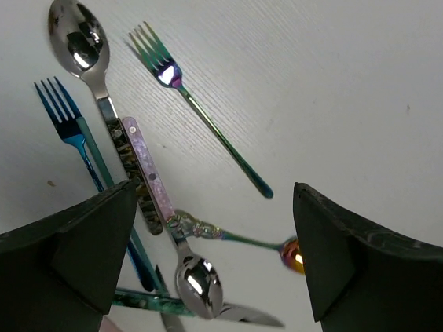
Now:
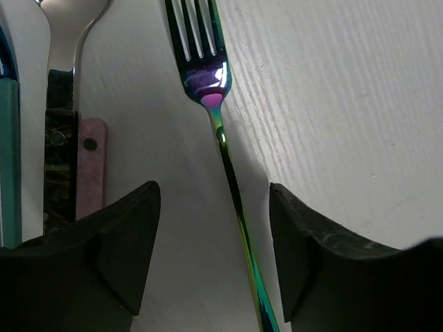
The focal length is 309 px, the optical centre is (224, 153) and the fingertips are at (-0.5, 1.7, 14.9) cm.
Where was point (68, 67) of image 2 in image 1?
[105, 95]
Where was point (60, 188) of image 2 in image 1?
[129, 157]
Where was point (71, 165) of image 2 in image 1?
[129, 143]
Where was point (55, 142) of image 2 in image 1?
[117, 135]
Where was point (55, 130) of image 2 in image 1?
[115, 129]
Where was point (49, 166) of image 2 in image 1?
[119, 148]
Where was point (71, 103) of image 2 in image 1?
[115, 114]
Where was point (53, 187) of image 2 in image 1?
[125, 158]
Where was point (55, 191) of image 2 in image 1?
[127, 159]
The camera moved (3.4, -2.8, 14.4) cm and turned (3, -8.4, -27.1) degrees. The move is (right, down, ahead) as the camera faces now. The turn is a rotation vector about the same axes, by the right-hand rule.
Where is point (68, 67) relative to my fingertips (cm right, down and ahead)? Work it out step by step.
Match in image 1: (105, 95)
Lens distortion: small
With the camera's turn undone = (105, 95) rotated by (-3, 8.4, 27.1) degrees = (187, 78)
Shift in x = 187 - 68 = 119 px
Pixels from centre = 187 - 224 = -37 px
Depth = (focal length × move right - pixels from centre × move ahead) / shift = (309 × 3.4 - (-37) × 14.4) / 119 = (1050.6 - (-532.8)) / 119 = 1583.4 / 119 = 13.3 cm
Right of the camera = (x - centre x) × depth / focal length = (68 - 224) × 13.3 / 309 = -6.7 cm
Down from the camera = (y - centre y) × depth / focal length = (67 - 153) × 13.3 / 309 = -3.7 cm
From the fingertips = (right, down, depth) - fingertips = (-6.7, -3.7, 13.3) - (-0.5, 1.7, 14.9) = (-6.2, -5.4, -1.6) cm
Between the fingers? no
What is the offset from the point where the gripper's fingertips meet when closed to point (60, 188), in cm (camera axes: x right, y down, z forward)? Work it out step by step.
Match in image 1: (129, 157)
Lens distortion: small
With the camera's turn undone = (129, 157) rotated by (-3, 8.4, 27.1) degrees = (180, 140)
Shift in x = 180 - 60 = 120 px
Pixels from centre = 180 - 224 = -44 px
Depth = (focal length × move right - pixels from centre × move ahead) / shift = (309 × 3.4 - (-44) × 14.4) / 120 = (1050.6 - (-633.6)) / 120 = 1684.2 / 120 = 14.0 cm
Right of the camera = (x - centre x) × depth / focal length = (60 - 224) × 14.0 / 309 = -7.4 cm
Down from the camera = (y - centre y) × depth / focal length = (188 - 153) × 14.0 / 309 = 1.6 cm
From the fingertips = (right, down, depth) - fingertips = (-7.4, 1.6, 14.0) - (-0.5, 1.7, 14.9) = (-6.9, -0.1, -0.9) cm
Between the fingers? no
